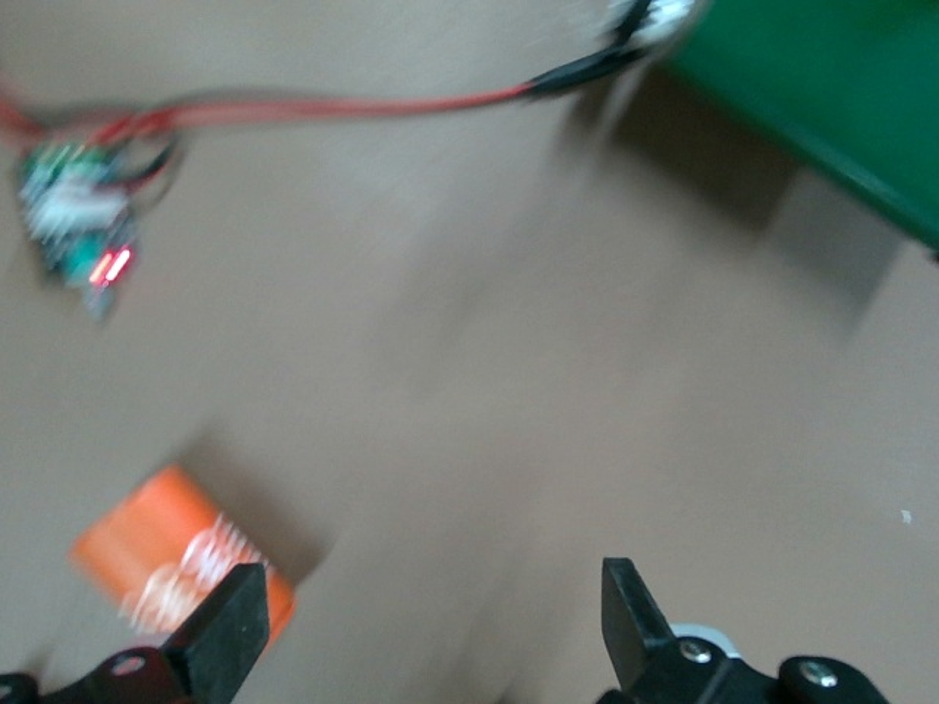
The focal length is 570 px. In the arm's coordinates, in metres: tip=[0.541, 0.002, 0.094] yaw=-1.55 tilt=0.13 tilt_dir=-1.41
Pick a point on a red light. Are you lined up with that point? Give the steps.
Red light: at (122, 257)
Where the gripper would land: (423, 476)
Gap right in the picture: about -0.125 m
Gap up in the picture: about 0.103 m
Picture right, in the arm's axes = (cos(yaw), sin(yaw)) = (cos(-1.55), sin(-1.55)) = (0.021, -1.000)
Picture up, in the arm's axes = (-sin(yaw), cos(yaw)) = (1.000, 0.021)
Move = gap right * picture right + gap up * picture up = -0.125 * (0.021, -1.000) + 0.103 * (1.000, 0.021) = (0.100, 0.127) m
Goal = tip + move = (0.541, 0.002) + (0.100, 0.127) = (0.641, 0.129) m
Distance to move = sqrt(0.100^2 + 0.127^2) = 0.162 m
Lined up (within 0.02 m)? 0.162 >= 0.02, so no
